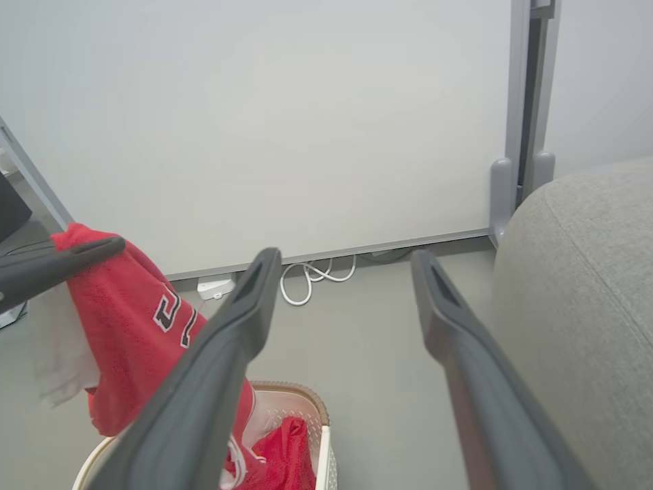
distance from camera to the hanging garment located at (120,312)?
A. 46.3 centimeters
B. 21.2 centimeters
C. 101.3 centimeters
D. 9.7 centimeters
B.
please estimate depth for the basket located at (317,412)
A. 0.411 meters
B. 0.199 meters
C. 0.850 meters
A.
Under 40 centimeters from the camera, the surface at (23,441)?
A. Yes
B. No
B.
